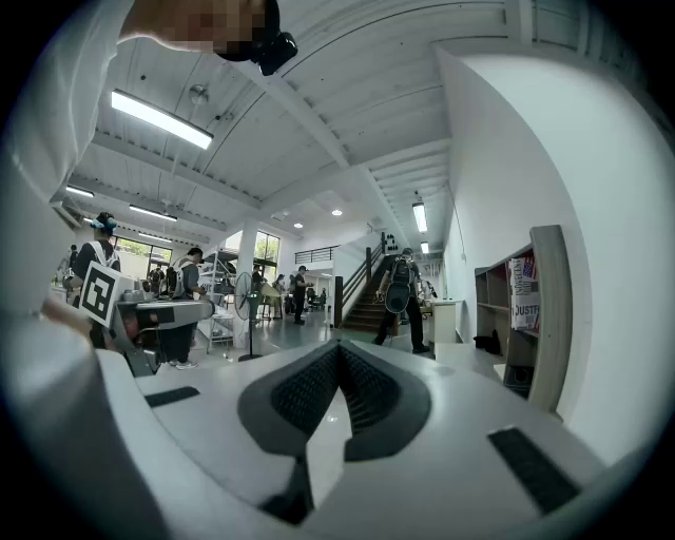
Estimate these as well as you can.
farther item, the surface at x=280, y=150 vs the surface at x=406, y=234:
surface at x=406, y=234
the surface at x=396, y=148 depth from viewpoint (feet):
5.0
estimated depth of the surface at x=430, y=346 (feet):
7.5
